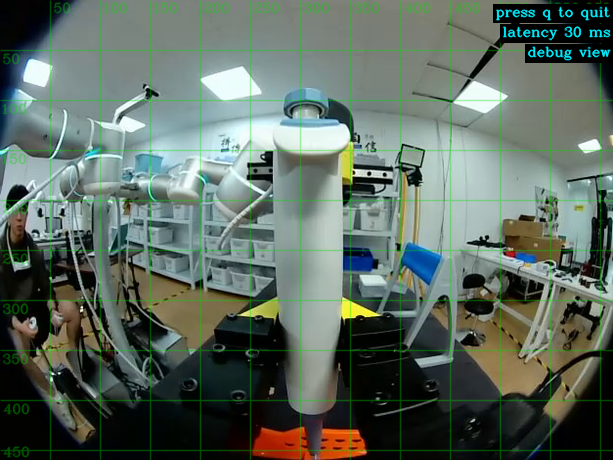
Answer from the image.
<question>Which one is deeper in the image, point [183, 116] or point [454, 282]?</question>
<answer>point [183, 116]</answer>
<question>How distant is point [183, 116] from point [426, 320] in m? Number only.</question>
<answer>3.83</answer>
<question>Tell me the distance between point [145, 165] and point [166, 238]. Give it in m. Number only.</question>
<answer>1.33</answer>
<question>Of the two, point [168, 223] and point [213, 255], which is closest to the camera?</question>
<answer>point [213, 255]</answer>
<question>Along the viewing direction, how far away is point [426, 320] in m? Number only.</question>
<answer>0.57</answer>
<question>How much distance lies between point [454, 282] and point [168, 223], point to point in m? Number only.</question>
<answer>3.95</answer>
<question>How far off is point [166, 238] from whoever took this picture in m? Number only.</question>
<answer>2.83</answer>
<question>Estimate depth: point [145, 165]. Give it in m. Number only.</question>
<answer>2.61</answer>
